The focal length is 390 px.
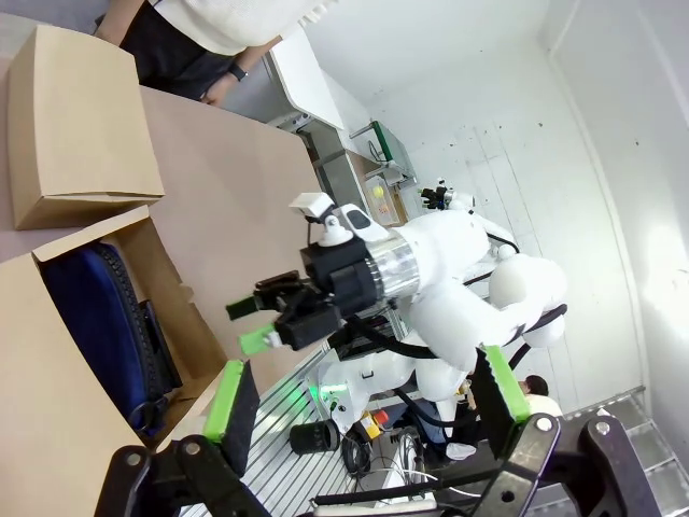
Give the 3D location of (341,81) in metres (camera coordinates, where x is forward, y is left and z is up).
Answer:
(2.889, 0.025, 1.464)

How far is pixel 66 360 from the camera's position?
275mm

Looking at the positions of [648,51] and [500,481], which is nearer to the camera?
[500,481]

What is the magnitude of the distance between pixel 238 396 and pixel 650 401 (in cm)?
425.4

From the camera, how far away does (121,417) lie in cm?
31.0

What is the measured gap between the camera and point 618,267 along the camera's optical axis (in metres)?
2.856

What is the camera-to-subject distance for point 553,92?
110.51 inches

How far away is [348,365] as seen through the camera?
109.5 cm

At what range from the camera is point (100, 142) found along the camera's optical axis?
373 mm

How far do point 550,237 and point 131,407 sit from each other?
3.397 metres

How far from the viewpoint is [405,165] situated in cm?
245.6

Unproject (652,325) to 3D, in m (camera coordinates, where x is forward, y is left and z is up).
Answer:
(2.586, -2.650, -0.526)

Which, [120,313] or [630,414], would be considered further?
[630,414]

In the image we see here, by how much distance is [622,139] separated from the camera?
7.272 ft

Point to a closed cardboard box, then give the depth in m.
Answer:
[81,120], 0.352 m

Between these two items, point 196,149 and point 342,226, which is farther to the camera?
point 196,149

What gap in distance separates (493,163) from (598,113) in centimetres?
102.6

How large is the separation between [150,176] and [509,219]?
126.43 inches
